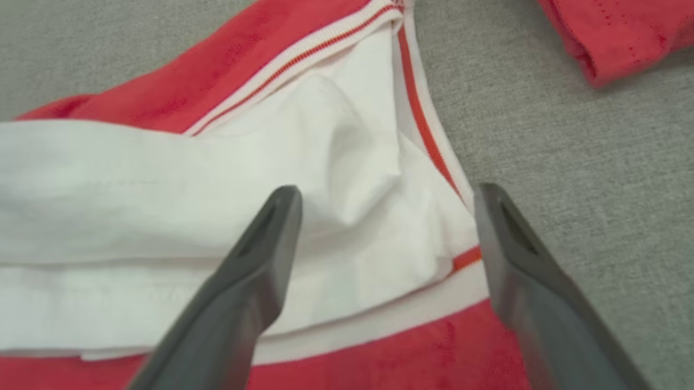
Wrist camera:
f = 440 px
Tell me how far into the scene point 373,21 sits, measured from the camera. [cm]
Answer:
15.8 centimetres
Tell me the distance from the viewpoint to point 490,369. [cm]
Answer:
11.7 centimetres
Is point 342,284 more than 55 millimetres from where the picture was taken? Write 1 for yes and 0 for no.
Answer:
1
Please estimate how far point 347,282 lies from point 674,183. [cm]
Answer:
10.1 centimetres
